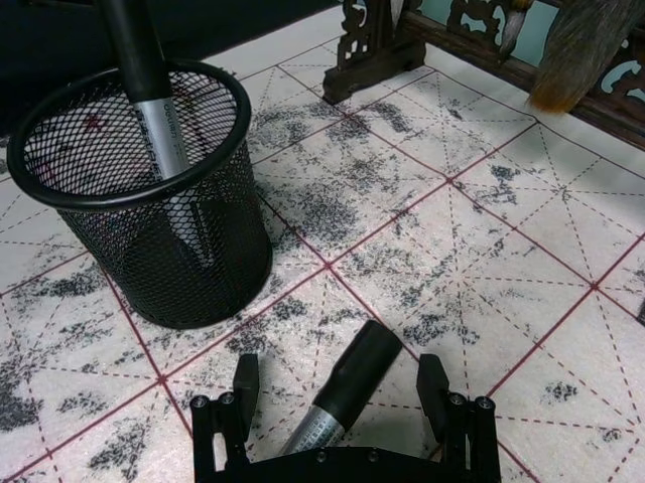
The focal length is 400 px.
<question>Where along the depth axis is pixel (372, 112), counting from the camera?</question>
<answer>30.3cm</answer>
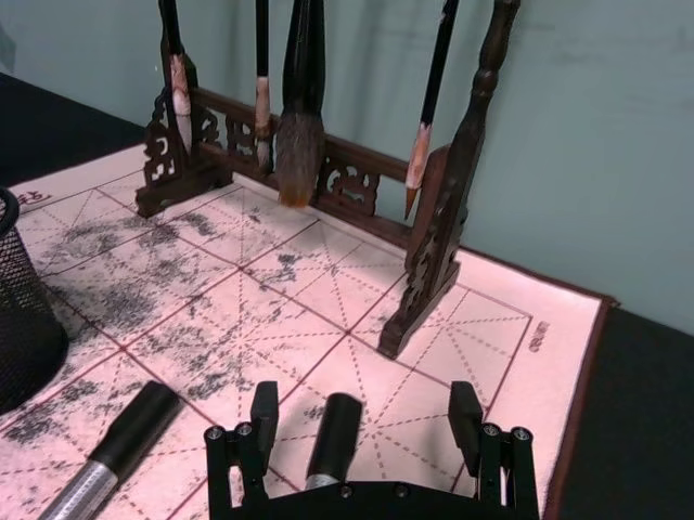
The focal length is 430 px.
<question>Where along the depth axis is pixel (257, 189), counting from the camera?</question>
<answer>43.4cm</answer>
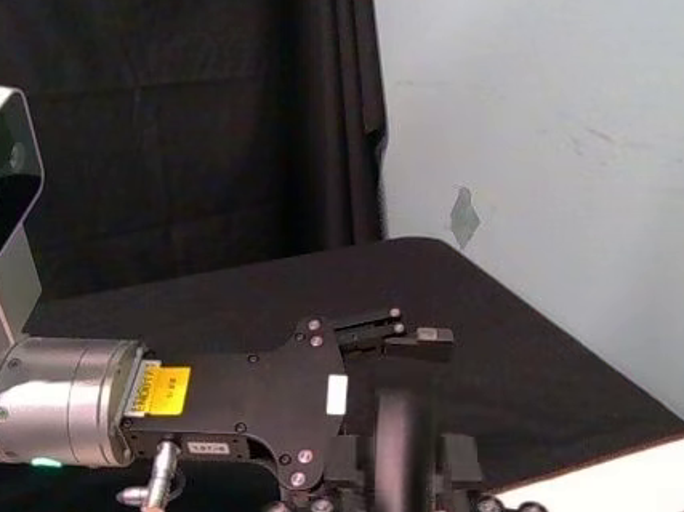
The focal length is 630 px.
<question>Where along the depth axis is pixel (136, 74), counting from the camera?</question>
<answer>77.0cm</answer>
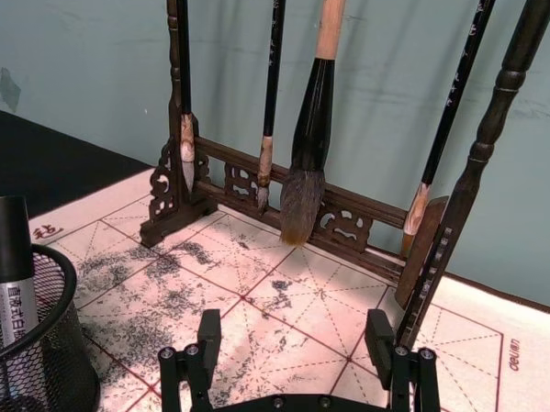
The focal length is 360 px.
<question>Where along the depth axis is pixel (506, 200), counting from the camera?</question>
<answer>31.1cm</answer>
